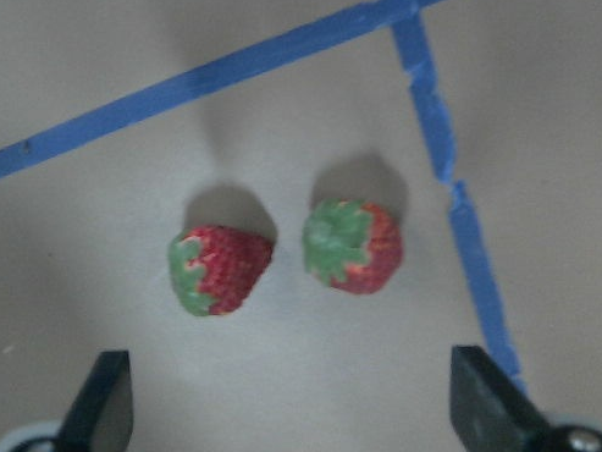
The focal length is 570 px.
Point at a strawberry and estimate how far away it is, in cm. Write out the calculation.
Pixel: (216, 262)
Edge pixels: (171, 270), (263, 270)
Apparent span = 263 - 171 = 92 px
True span: about 3.1 cm
Distance = focal length * true span / apparent span = 570 * 3.1 / 92 = 19.2 cm
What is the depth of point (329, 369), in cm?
21.8
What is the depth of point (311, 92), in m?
0.188
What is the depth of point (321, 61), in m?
0.185
